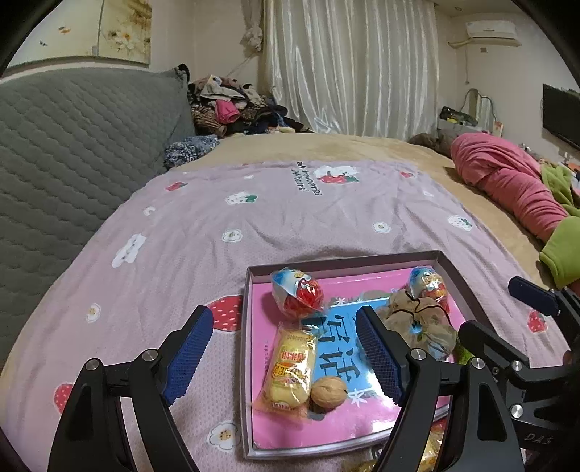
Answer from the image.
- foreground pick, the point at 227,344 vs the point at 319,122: the point at 227,344
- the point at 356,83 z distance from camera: 185.9 centimetres
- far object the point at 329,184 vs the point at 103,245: the point at 329,184
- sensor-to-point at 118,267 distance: 31.7 centimetres
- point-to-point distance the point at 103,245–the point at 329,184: 55.9 centimetres
